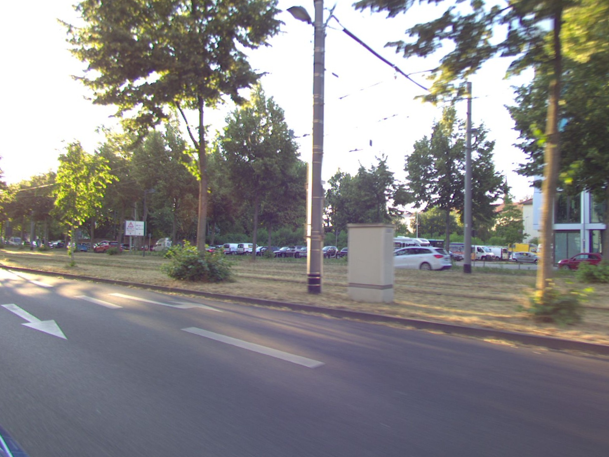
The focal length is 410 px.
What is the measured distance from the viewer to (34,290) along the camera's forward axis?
12821 mm

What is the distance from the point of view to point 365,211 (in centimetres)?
2144

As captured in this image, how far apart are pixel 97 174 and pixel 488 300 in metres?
17.4

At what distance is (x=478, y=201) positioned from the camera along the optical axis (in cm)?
2905

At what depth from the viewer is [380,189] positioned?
20.2 metres

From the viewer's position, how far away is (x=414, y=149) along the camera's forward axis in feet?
104

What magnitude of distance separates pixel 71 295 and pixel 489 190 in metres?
25.3

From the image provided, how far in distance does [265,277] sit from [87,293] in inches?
270

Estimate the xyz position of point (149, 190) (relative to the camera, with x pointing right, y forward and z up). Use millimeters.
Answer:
(-12941, 35094, 3095)

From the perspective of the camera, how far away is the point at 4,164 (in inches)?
1313

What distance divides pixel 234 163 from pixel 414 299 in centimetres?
1952

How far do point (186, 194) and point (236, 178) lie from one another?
7.52 meters

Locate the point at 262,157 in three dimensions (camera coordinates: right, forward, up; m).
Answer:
(-2.58, 25.91, 4.33)

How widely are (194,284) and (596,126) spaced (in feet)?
48.6

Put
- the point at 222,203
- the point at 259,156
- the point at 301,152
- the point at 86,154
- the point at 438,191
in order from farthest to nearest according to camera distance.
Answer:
1. the point at 222,203
2. the point at 438,191
3. the point at 301,152
4. the point at 259,156
5. the point at 86,154

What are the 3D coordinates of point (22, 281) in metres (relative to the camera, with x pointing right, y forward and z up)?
(-10.53, 15.95, -1.95)

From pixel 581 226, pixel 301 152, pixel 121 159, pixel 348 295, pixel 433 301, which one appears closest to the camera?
pixel 433 301

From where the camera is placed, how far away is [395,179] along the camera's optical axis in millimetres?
21305

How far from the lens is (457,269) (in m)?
21.0

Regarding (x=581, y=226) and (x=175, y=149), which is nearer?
(x=175, y=149)

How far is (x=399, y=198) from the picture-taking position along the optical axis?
20595 millimetres

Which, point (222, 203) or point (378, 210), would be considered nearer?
point (378, 210)

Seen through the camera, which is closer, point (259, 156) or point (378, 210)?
point (378, 210)
